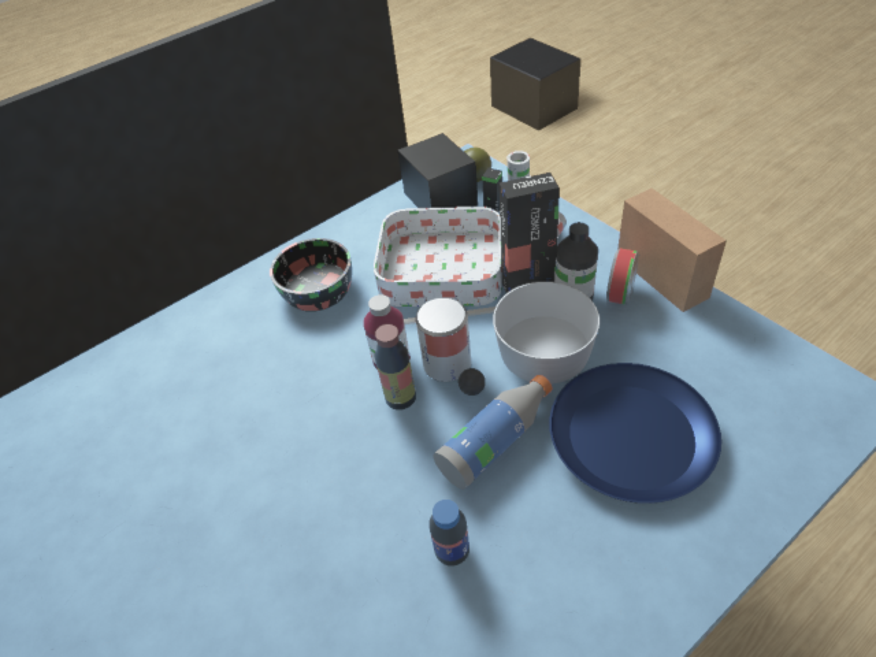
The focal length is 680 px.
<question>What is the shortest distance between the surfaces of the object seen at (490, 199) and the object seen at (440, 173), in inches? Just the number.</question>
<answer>0.7</answer>
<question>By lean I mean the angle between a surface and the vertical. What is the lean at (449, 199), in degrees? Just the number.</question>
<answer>0</answer>
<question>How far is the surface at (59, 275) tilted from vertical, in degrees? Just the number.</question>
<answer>0</answer>
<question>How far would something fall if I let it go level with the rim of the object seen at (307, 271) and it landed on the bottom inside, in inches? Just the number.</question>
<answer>1.9</answer>
